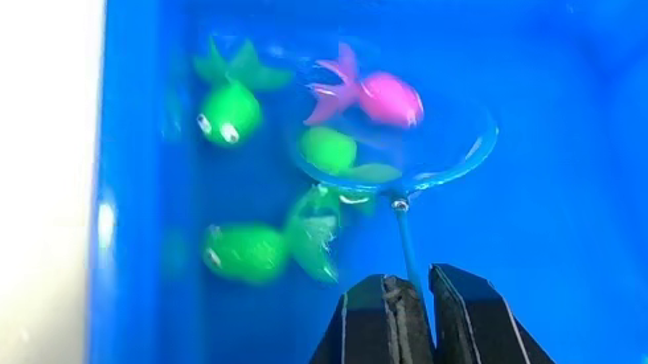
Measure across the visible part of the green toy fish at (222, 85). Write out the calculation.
Physical size ≈ 3.1 cm
Opposite edges: (193, 63), (262, 116)
Size in pixels = √((262 - 193)² + (116 - 63)²) = 87 px
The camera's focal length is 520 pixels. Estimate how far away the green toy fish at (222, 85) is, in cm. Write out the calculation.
Distance from the camera = focal length × physical size / size in pixels = 520 × 3.1 / 87 = 18.5 cm
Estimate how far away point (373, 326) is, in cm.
7.2
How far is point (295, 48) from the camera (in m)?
0.198
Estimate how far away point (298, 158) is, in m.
0.180
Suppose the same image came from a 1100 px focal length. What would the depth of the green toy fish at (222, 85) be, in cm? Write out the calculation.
Distance from the camera = focal length × physical size / size in pixels = 1100 × 3.1 / 87 = 39.2 cm
